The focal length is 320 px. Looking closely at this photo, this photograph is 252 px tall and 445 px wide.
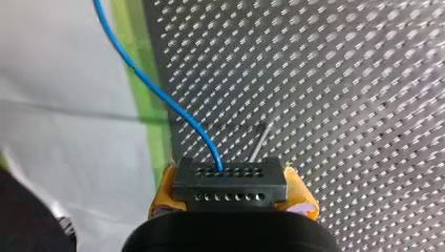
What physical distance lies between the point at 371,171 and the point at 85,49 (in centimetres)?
43.8

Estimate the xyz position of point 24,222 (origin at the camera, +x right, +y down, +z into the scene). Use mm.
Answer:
(-425, 188, 676)

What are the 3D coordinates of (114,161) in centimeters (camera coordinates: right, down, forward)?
(-19.5, 4.7, 56.7)

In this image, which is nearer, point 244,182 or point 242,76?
point 244,182

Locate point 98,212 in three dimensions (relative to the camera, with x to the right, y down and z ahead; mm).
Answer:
(-267, 165, 673)

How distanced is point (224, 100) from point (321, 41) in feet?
0.475

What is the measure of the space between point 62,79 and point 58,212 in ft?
1.217

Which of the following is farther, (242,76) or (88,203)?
(88,203)

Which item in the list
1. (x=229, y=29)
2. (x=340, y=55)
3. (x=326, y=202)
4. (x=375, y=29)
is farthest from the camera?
(x=326, y=202)

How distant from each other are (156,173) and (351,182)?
0.309 meters

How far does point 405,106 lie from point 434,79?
4.0 cm

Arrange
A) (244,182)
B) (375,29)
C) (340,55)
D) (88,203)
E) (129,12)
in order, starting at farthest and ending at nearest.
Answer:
(88,203) > (129,12) > (340,55) > (375,29) > (244,182)

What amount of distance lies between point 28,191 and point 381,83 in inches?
28.91

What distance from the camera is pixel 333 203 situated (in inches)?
17.72

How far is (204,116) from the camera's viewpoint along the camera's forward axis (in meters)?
0.454

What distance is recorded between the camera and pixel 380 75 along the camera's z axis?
0.354 metres

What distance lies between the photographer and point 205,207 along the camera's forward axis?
11.3 centimetres

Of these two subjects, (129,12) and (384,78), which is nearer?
(384,78)

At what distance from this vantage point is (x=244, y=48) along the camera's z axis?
391 mm

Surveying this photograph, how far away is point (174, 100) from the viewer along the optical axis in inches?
18.06

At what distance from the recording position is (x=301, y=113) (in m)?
0.404

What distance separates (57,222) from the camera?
2.432ft

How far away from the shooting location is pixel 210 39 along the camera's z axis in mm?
400
